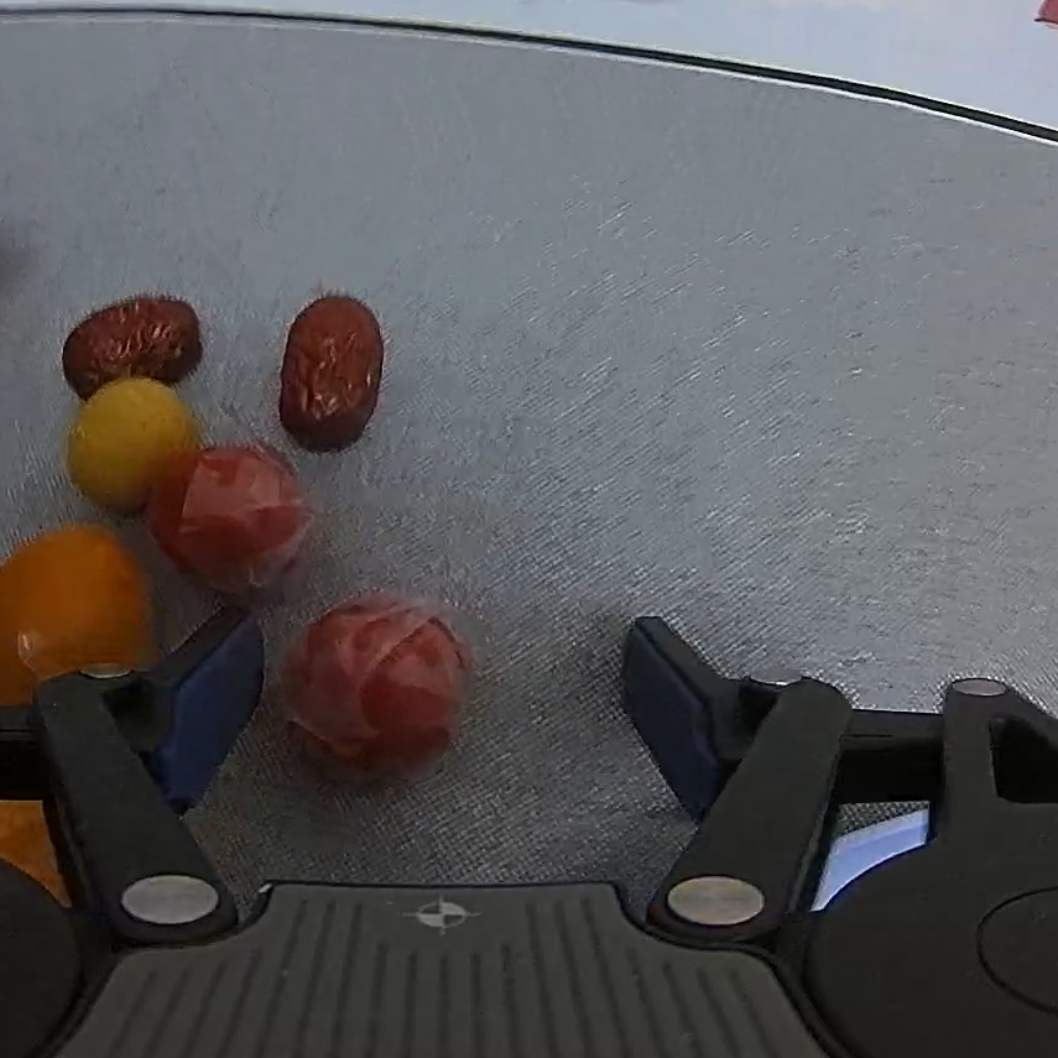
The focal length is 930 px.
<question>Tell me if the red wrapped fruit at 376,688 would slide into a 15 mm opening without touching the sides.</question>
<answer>No.</answer>
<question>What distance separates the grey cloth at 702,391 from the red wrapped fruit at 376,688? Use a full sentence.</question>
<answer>From the grey cloth at 702,391 to the red wrapped fruit at 376,688 it is 98 mm.</answer>
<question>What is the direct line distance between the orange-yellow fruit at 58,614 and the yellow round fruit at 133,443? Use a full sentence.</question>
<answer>The estimated distance from the yellow round fruit at 133,443 to the orange-yellow fruit at 58,614 is 41 mm.</answer>
